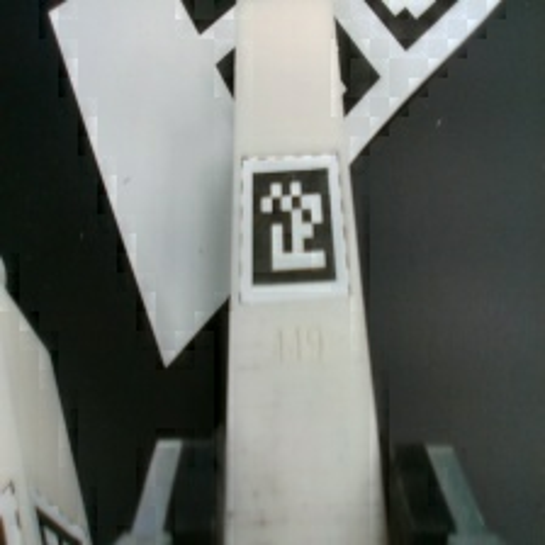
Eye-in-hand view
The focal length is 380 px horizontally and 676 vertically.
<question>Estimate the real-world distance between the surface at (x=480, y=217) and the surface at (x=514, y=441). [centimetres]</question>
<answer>Roughly 4.3 centimetres.</answer>
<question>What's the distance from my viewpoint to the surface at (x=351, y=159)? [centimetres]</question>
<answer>The surface at (x=351, y=159) sits about 14.0 centimetres away.</answer>
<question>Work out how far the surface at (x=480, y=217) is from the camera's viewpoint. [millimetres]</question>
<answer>It's about 127 millimetres away.</answer>
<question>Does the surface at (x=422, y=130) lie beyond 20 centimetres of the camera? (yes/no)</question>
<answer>No.</answer>
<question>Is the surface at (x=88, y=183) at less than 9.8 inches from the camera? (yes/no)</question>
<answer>Yes.</answer>
